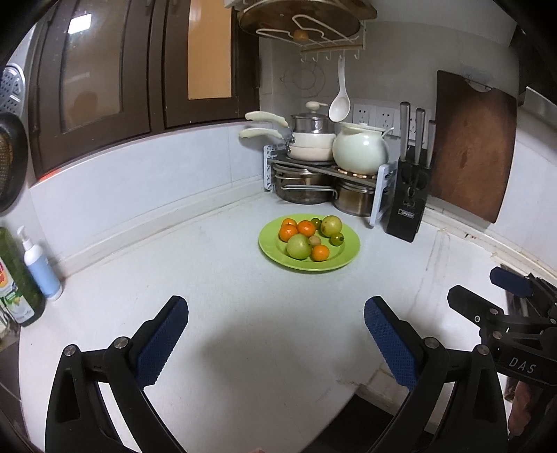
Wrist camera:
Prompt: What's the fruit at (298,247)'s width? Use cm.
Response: 4.4 centimeters

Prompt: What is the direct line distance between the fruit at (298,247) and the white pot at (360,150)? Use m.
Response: 0.289 meters

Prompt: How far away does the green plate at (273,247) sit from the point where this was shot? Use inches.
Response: 17.5 inches

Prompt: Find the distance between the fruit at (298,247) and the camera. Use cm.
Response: 40.1 centimeters

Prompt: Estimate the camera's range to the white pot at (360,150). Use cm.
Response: 46.3 centimeters

